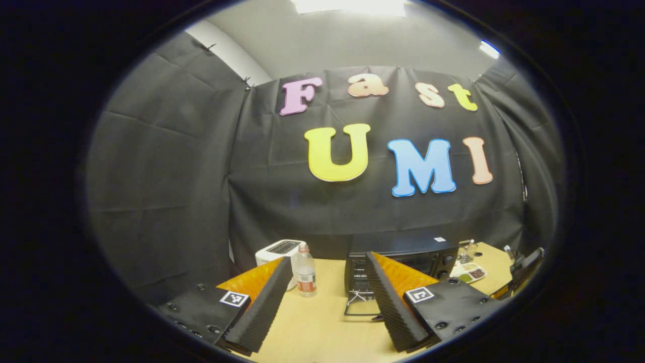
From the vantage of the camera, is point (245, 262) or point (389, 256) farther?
point (245, 262)

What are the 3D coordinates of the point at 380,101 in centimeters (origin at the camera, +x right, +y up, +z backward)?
(37.1, 60.3, -85.1)

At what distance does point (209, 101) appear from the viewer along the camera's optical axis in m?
0.79

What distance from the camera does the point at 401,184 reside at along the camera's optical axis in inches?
29.35

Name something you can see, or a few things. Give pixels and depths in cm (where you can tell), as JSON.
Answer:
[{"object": "white toaster", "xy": [276, 249], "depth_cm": 56.7}, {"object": "black electric oven", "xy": [403, 250], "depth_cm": 41.0}, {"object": "small water bottle", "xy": [304, 269]}]

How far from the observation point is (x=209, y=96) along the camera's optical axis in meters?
0.79

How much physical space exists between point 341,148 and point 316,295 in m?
0.80

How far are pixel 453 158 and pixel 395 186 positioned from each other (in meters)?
0.42

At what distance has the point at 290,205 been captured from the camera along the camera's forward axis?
854 mm

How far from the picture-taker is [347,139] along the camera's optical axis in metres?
0.85

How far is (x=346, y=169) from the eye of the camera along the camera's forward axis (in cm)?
80.7

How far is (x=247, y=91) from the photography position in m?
1.17

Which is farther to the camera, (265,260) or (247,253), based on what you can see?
(247,253)

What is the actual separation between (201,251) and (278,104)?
1.22 m

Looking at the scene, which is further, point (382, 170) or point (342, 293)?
point (382, 170)

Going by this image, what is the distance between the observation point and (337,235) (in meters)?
0.79

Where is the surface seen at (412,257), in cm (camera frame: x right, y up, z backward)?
(26.6, -24.4, -37.7)

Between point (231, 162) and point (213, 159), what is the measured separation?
171 mm
